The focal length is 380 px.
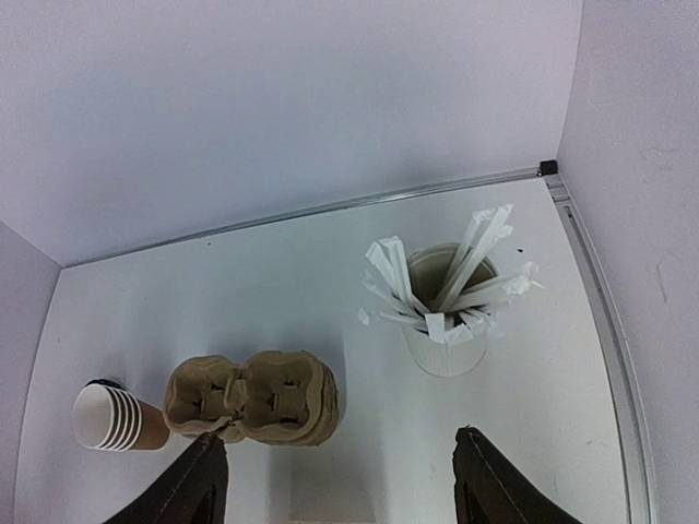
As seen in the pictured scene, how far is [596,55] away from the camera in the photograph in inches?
13.56

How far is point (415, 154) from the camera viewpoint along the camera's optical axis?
0.566m

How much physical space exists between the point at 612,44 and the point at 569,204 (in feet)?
0.934

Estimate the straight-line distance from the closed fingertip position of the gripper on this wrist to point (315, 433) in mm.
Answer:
310

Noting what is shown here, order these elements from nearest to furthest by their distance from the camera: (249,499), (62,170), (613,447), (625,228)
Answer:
(613,447)
(625,228)
(249,499)
(62,170)

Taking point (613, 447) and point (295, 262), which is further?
point (295, 262)

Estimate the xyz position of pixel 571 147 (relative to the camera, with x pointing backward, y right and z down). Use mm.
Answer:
(-498, 363, -181)

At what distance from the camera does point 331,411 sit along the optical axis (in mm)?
397

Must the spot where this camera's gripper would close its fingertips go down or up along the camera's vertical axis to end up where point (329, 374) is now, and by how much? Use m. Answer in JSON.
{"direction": "down", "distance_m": 0.079}

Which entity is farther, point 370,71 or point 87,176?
point 87,176

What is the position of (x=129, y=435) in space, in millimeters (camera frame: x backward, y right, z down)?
(-402, -278, 226)

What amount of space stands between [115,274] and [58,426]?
35.1 cm

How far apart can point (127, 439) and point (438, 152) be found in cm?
61.5

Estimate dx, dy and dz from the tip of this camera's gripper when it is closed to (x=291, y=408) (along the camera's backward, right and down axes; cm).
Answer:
(-32.6, -5.9, 12.1)

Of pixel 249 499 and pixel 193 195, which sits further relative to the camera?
pixel 193 195

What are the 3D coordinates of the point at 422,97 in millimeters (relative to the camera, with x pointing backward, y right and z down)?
(-474, 110, -227)

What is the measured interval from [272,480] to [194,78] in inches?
21.27

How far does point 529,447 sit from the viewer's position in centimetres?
37.5

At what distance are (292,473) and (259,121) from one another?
48.1 cm

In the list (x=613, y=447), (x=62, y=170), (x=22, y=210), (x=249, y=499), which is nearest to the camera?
(x=613, y=447)

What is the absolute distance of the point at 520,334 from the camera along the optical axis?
44.8cm

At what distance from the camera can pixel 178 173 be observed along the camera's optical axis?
1.878 ft

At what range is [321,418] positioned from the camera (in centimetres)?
37.5

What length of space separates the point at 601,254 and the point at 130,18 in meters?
0.715

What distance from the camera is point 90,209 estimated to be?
0.626m

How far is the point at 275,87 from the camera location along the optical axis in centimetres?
45.4

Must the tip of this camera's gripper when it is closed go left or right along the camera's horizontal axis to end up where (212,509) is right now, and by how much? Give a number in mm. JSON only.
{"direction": "left", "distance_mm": 33}
